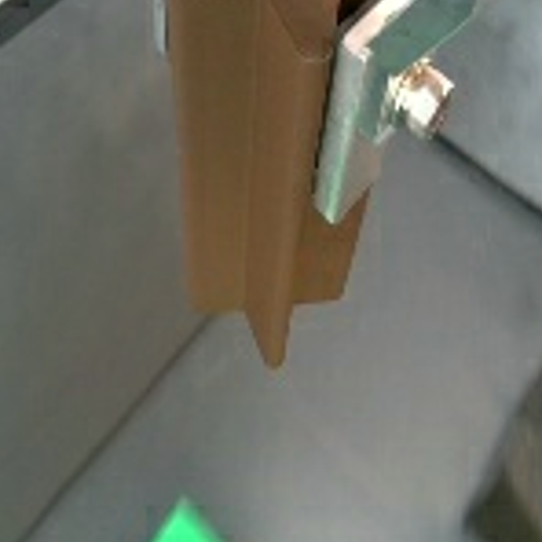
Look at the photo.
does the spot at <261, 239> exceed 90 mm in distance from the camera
Yes
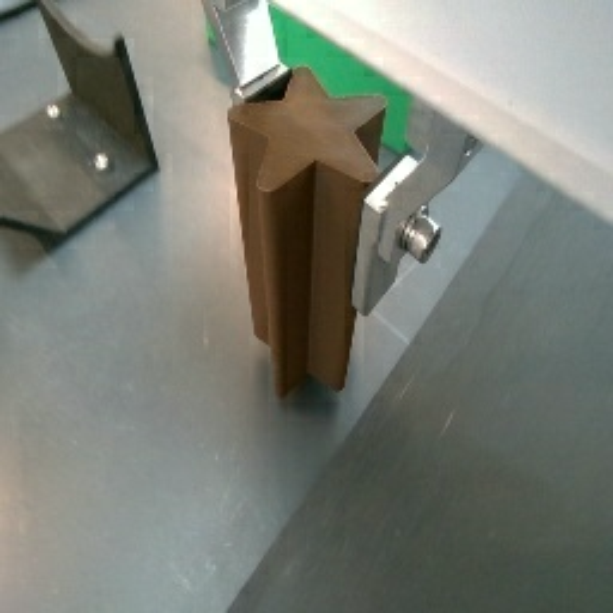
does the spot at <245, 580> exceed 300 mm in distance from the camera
No
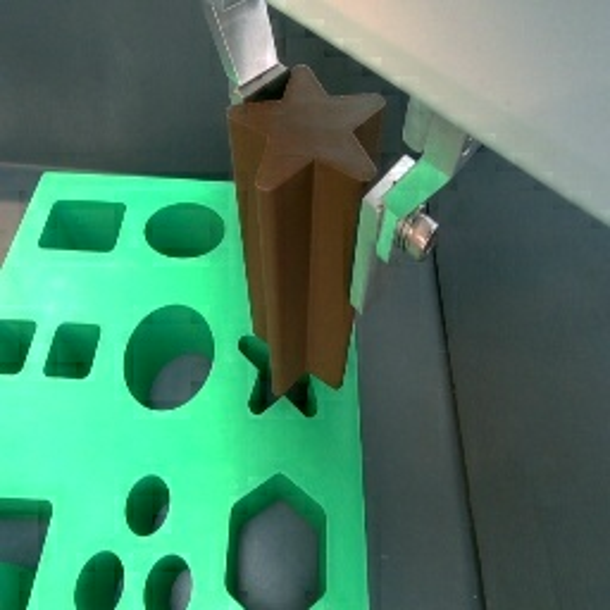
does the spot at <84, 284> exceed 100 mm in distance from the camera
Yes
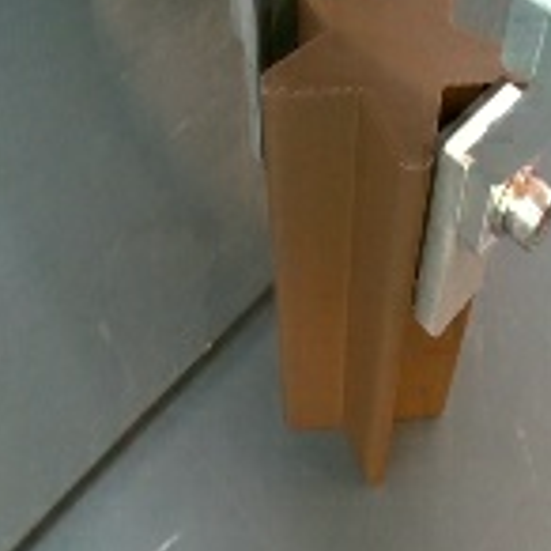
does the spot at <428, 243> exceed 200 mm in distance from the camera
No
